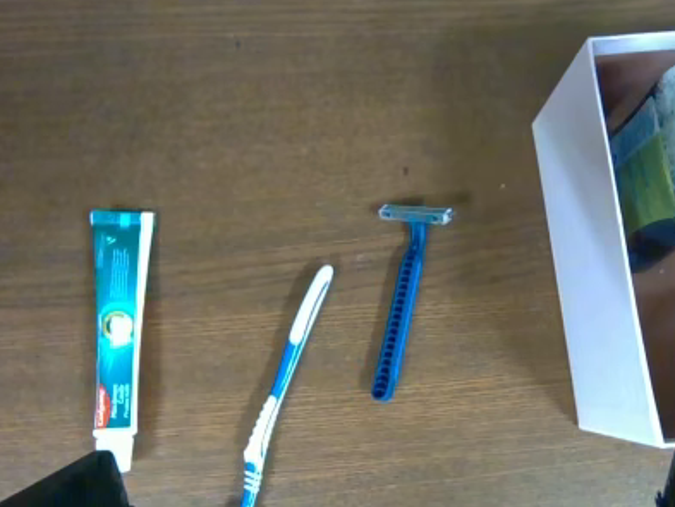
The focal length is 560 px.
In image pixel coordinates, with x growing rightward, does the toothpaste tube located at (117, 339) have a larger x value than the blue razor located at (399, 298)? Answer: No.
The toothbrush located at (270, 425) is not as close as the blue razor located at (399, 298) to which side edge of the photo, left or right? Answer: Right.
If I tell someone standing where the camera is to look right of the toothpaste tube located at (117, 339) to find the toothbrush located at (270, 425), is that correct advice? Answer: Yes.
